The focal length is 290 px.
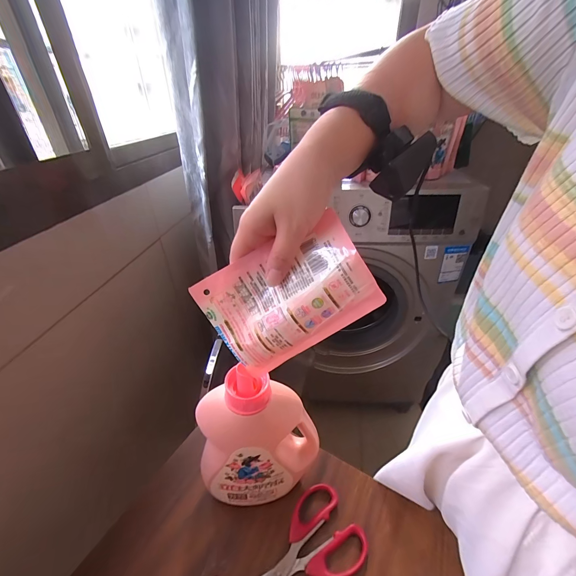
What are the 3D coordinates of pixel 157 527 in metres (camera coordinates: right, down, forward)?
(-0.163, 0.299, 0.363)

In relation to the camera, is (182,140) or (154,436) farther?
(154,436)

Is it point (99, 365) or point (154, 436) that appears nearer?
point (99, 365)

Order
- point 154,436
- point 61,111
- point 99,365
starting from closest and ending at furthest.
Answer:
point 61,111 → point 99,365 → point 154,436

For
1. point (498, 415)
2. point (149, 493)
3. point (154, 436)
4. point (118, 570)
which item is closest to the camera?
point (498, 415)

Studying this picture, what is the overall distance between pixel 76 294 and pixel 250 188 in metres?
0.550

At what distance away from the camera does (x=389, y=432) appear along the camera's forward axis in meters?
1.296

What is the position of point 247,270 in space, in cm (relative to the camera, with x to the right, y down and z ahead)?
(-3.6, -1.6, 25.9)

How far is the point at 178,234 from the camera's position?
849mm

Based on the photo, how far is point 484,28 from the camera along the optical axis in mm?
232

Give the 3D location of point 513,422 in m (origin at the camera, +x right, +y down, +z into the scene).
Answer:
(0.169, 0.101, 0.217)

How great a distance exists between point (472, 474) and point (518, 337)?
0.153 m

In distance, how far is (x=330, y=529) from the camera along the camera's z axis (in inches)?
14.48

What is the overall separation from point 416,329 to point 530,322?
76.4cm

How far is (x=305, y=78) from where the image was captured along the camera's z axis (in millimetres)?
1028

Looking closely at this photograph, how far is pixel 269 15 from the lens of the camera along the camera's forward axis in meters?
0.782

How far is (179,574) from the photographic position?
1.085 feet

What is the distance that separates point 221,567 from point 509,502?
1.030ft

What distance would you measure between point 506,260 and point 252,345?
20.8 centimetres

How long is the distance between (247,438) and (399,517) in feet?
0.812

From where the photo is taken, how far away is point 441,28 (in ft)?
0.853

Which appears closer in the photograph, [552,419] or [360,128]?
[552,419]

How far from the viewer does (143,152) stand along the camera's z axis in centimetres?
67.0
